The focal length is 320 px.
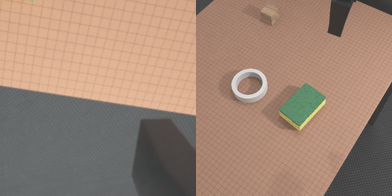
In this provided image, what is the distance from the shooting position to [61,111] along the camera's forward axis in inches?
56.36

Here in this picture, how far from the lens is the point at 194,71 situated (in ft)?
1.56

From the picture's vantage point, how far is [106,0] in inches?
16.31

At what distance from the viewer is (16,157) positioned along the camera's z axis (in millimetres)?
1490

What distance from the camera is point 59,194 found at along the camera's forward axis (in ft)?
5.32

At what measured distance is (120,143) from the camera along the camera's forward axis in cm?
155.0

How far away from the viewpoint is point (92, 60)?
0.44 m

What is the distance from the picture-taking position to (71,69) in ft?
1.45
